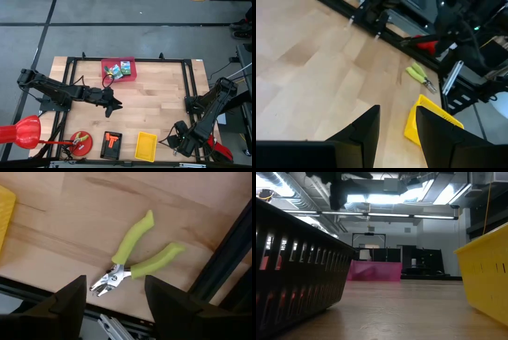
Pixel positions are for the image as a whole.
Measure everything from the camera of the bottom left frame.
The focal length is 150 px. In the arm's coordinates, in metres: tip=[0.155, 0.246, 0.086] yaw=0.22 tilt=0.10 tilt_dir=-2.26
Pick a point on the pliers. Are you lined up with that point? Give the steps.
Pliers: at (154, 263)
Spot straight below the gripper: (118, 240)
Offset right in the picture ≈ 0.044 m
Offset up in the picture ≈ -0.022 m
Picture right, in the arm's axes = (cos(yaw), sin(yaw)) = (cos(0.22), sin(0.22)) = (0.976, 0.218)
Picture up, in the arm's axes = (-sin(yaw), cos(yaw)) = (-0.218, 0.976)
Move = offset right * picture right + offset up * picture up = 0.044 * (0.976, 0.218) + (-0.022) * (-0.218, 0.976) = (0.048, -0.012) m
New position = tip + move = (0.155, 0.246) + (0.048, -0.012) = (0.203, 0.234) m
Length of the move = sqrt(0.048^2 + (-0.012)^2) = 0.049 m
Lined up (within 0.02 m)? 0.049 >= 0.02, so no
